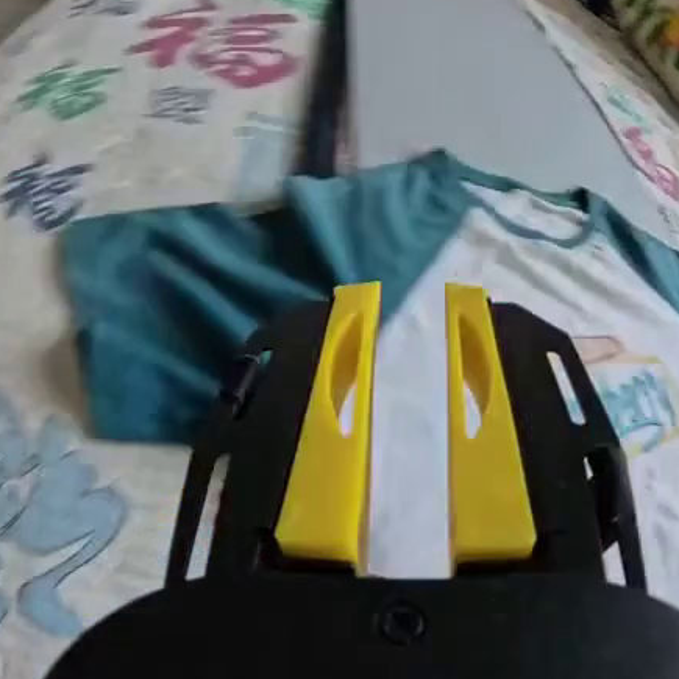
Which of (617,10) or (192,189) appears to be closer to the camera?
(192,189)

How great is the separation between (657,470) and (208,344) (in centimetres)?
51.6

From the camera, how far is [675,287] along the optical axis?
1.886 feet

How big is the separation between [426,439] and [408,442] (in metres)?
0.019

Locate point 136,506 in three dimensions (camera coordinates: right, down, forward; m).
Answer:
(-0.173, 0.142, 0.343)

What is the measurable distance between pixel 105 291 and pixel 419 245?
1.116ft

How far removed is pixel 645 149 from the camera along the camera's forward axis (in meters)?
0.875

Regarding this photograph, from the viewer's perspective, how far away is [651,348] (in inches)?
20.09

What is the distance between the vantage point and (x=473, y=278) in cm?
49.2

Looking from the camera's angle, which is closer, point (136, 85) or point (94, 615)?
point (94, 615)

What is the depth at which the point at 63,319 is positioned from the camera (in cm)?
39.1

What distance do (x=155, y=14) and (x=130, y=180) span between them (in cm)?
45.6

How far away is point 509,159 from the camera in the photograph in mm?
631

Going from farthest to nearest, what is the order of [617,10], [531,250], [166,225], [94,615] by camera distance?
[617,10] → [531,250] → [166,225] → [94,615]

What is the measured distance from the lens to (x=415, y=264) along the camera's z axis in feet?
1.572

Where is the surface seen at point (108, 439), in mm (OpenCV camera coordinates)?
(-203, 90, 359)

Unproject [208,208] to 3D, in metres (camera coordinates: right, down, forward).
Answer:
(-0.146, -0.138, 0.456)

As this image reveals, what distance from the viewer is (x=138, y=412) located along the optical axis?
14.07 inches

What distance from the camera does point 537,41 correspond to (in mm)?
977

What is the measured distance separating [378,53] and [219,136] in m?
0.380

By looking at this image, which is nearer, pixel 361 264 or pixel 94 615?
pixel 94 615

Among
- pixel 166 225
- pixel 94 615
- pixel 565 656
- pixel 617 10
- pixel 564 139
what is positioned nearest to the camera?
pixel 565 656

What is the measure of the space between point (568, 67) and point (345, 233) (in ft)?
3.259
